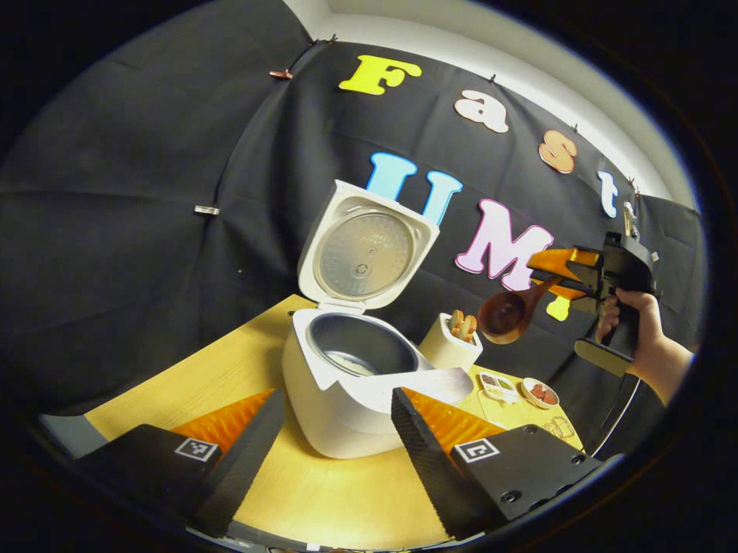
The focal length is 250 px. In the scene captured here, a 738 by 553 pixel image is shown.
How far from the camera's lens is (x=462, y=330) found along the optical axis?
586 millimetres

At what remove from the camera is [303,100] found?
677 millimetres

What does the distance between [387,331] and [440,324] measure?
0.22 m

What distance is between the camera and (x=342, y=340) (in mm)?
470

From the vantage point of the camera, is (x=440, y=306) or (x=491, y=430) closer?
(x=491, y=430)

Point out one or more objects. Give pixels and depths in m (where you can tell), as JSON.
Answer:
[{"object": "white rice cooker", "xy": [334, 407], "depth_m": 0.227}, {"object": "white chopstick holder", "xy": [453, 346], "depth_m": 0.538}, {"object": "dark wooden spoon", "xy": [506, 316]}]

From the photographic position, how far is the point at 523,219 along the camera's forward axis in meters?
0.76

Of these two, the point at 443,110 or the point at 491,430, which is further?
the point at 443,110

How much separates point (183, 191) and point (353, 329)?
68.9cm

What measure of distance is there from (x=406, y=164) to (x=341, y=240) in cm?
53.2

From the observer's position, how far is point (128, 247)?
1.410ft

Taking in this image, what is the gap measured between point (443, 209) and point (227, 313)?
89.8cm

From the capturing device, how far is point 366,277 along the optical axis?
0.48m

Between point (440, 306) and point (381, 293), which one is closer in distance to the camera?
point (381, 293)

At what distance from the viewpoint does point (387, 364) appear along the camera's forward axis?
0.45 metres

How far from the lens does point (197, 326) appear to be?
2.568 ft

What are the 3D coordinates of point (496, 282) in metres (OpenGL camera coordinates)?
(0.462, -0.020, -0.799)

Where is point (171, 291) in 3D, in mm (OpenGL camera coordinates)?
(-672, -55, -641)
